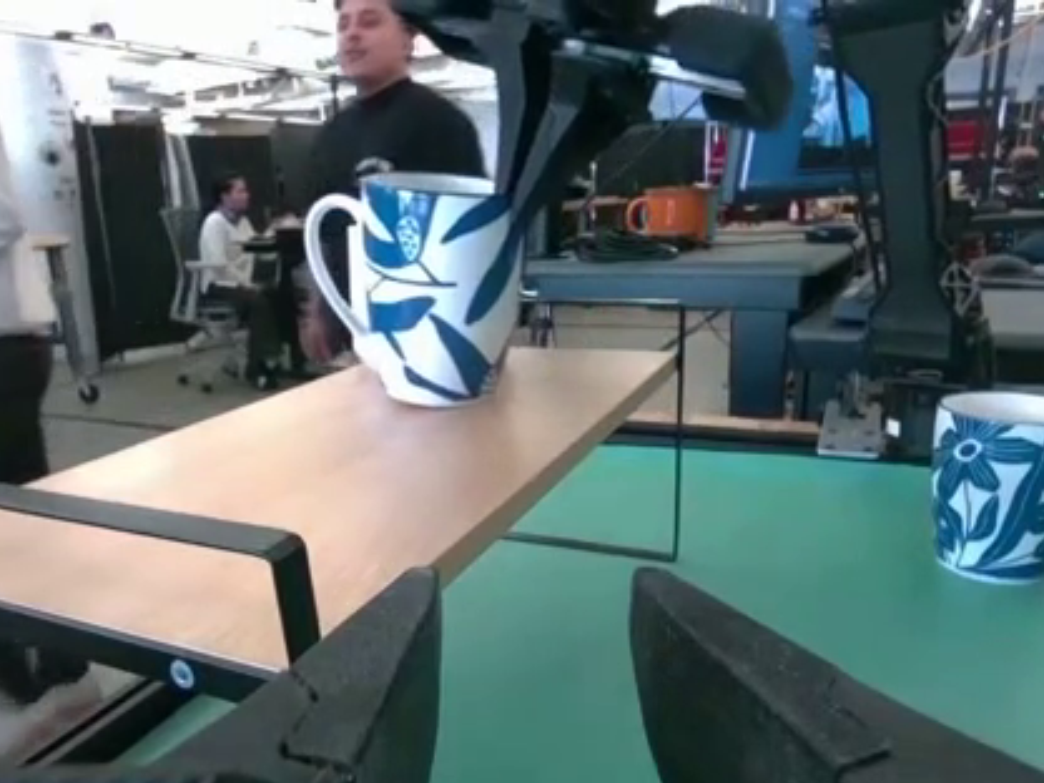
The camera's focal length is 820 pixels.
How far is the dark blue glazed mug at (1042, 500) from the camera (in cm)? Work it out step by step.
Real span ≈ 11.1 cm
Edge pixels: (1042, 397), (1042, 575)
Span in the image = 575 − 397 = 178 px
Depth = focal length × real span / span in the image = 820 × 11.1 / 178 = 51.1 cm
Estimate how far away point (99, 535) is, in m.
0.266
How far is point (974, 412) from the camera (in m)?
0.508
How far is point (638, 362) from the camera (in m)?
0.485
